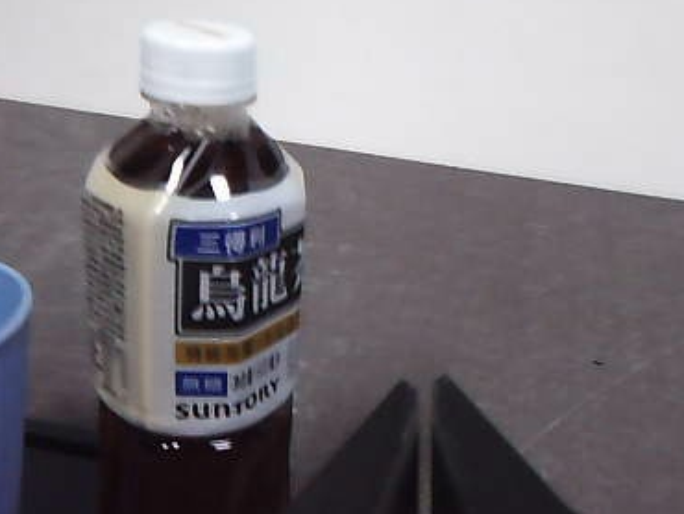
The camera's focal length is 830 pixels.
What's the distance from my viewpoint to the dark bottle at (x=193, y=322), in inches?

Approx. 9 in

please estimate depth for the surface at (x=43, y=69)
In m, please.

Approx. 0.76 m

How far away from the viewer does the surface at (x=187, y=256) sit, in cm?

Approx. 22 cm

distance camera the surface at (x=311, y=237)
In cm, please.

Approx. 58 cm

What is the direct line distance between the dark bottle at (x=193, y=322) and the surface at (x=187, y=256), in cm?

Approx. 2 cm

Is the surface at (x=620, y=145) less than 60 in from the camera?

Yes

